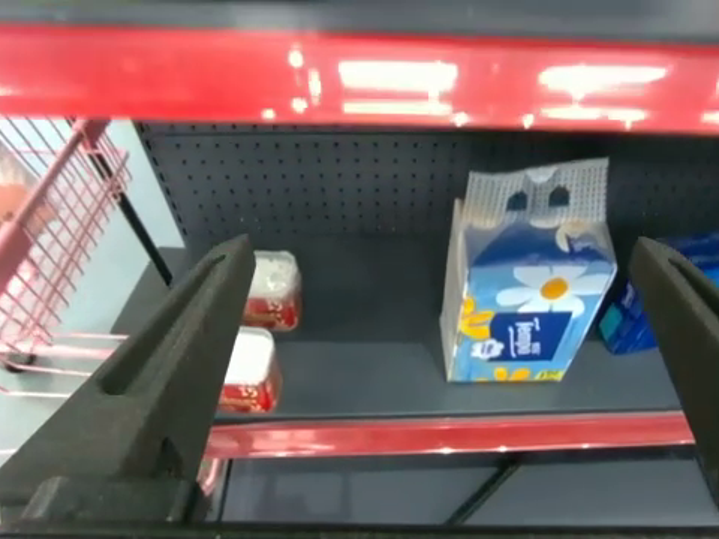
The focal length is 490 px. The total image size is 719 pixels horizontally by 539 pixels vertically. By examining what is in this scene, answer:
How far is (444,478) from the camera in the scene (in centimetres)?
89.5

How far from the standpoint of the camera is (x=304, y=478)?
0.912 m

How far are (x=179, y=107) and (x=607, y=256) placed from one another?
0.366 m

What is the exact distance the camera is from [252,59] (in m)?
0.230

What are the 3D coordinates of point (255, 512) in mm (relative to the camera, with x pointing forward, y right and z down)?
(892, -183, 436)

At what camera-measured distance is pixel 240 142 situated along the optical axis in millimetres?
635

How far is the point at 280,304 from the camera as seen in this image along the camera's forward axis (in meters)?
0.595

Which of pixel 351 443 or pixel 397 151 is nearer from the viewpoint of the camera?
pixel 351 443

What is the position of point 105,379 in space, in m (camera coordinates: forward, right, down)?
(0.083, -0.041, 0.018)

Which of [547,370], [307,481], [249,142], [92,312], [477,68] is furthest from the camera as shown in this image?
[92,312]

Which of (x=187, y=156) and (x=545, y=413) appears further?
(x=187, y=156)

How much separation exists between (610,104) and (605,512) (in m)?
0.869

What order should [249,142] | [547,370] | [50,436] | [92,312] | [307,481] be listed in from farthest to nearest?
[92,312], [307,481], [249,142], [547,370], [50,436]

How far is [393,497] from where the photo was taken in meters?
0.882

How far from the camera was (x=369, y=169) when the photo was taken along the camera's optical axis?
0.658m

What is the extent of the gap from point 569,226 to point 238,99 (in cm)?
32.8

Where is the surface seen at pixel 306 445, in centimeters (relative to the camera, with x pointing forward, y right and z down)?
(56.1, -5.9, 20.0)

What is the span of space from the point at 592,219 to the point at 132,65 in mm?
388

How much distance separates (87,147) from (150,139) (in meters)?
0.076

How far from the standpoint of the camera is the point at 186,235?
759 millimetres

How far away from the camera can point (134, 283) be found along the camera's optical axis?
132.6 centimetres

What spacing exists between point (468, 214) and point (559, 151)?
264 mm
